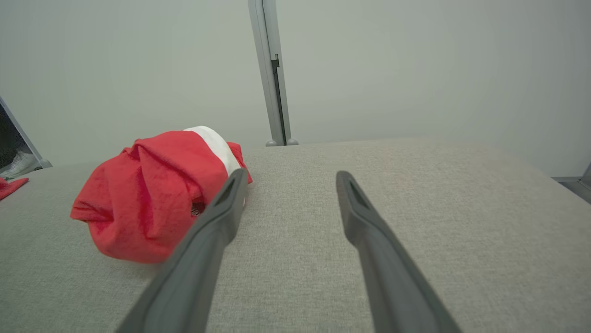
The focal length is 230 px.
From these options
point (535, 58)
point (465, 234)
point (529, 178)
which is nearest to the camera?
point (465, 234)

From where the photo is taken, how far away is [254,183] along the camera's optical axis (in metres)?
0.328

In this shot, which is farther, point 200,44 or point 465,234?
point 200,44

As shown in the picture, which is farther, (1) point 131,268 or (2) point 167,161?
(1) point 131,268

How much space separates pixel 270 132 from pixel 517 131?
748mm

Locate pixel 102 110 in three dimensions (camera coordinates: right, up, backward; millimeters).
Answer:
(-655, 182, -745)

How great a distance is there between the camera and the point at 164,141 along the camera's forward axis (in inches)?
8.59

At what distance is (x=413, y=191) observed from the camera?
11.04 inches

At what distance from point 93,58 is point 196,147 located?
2.406ft

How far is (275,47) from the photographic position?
23.91 inches

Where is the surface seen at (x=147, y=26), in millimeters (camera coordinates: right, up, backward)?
(-406, 380, -605)

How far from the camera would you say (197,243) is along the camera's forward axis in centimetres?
6.8

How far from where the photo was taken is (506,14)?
508 mm

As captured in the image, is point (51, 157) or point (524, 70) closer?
point (524, 70)

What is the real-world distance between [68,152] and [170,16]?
27.99 inches

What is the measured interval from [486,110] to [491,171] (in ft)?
1.487

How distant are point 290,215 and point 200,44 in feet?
1.924

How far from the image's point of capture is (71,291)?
0.206 metres

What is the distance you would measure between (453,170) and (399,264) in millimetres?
314

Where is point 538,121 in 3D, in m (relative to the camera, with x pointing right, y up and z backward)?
(0.710, 0.125, -0.622)

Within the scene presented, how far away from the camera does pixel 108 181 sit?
0.602ft

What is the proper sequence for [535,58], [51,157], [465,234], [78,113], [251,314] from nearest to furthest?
[251,314]
[465,234]
[535,58]
[78,113]
[51,157]

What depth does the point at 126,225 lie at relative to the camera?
6.97 inches
